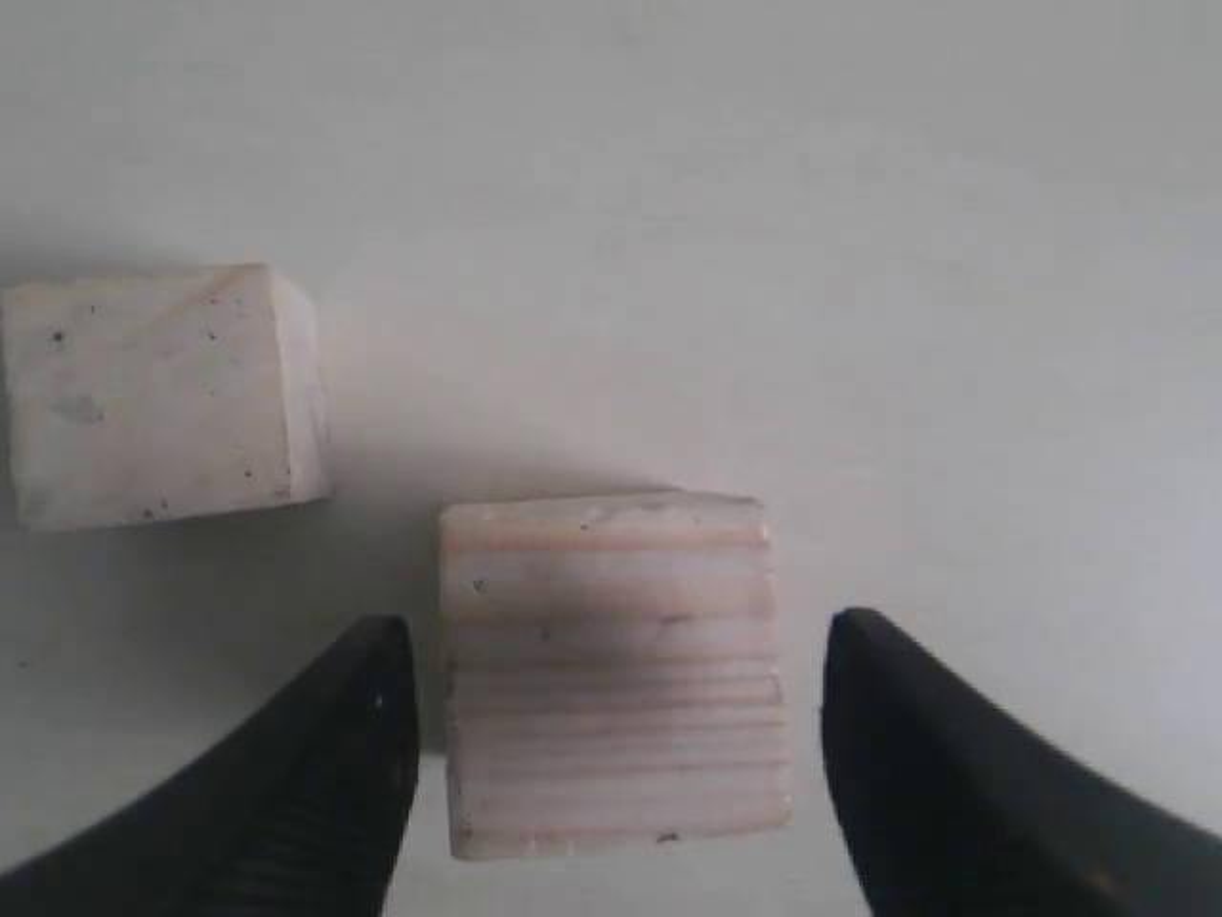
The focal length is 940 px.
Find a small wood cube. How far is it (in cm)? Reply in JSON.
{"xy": [617, 711], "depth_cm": 13.7}
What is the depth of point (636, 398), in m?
0.194
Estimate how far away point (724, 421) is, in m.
0.196
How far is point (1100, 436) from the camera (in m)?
0.205
